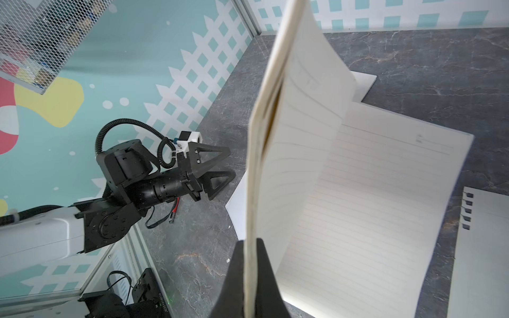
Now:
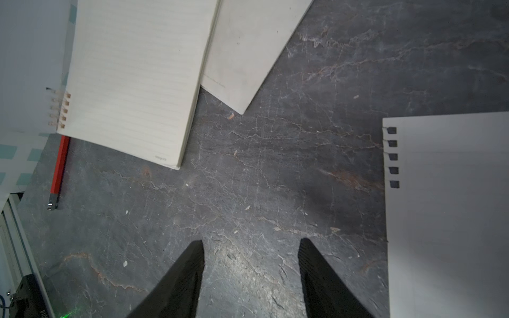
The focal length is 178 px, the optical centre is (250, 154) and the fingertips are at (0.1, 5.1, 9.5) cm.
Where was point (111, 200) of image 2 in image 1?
[217, 219]
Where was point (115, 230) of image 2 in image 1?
[220, 238]
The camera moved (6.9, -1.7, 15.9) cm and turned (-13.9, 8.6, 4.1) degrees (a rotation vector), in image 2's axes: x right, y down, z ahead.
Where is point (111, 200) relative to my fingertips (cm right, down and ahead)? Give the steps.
Match in image 1: (217, 219)
Lens distortion: small
Corrected for the turn = (217, 219) rotated by (13.9, -8.6, -4.1) degrees = (194, 178)
Parallax in x = 194 − 111 = 83 px
Pixels from centre = 194 − 250 = -56 px
Depth = (focal length × move right − pixels from centre × move ahead) ÷ parallax = (178 × 6.9 − (-56) × 15.9) ÷ 83 = (1228.2 − (-890.4)) ÷ 83 = 2118.6 ÷ 83 = 25.5 cm
Right of the camera ≈ -19.9 cm
Down from the camera ≈ 6.2 cm
From the fingertips = (right, down, depth) − fingertips = (-19.9, 6.2, 25.5) − (0.1, 5.1, 9.5) = (-20.0, 1.1, 16.0) cm
Between the fingers? no
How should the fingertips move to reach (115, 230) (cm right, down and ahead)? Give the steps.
Match in image 1: (220, 238)
Lens distortion: small
Corrected for the turn = (220, 238) rotated by (13.9, -8.6, -4.1) degrees = (200, 194)
Parallax in x = 200 − 115 = 85 px
Pixels from centre = 200 − 250 = -50 px
Depth = (focal length × move right − pixels from centre × move ahead) ÷ parallax = (178 × 6.9 − (-50) × 15.9) ÷ 85 = (1228.2 − (-795)) ÷ 85 = 2023.2 ÷ 85 = 23.8 cm
Right of the camera ≈ -18.0 cm
Down from the camera ≈ 9.5 cm
From the fingertips = (right, down, depth) − fingertips = (-18.0, 9.5, 23.8) − (0.1, 5.1, 9.5) = (-18.1, 4.4, 14.3) cm
Between the fingers? no
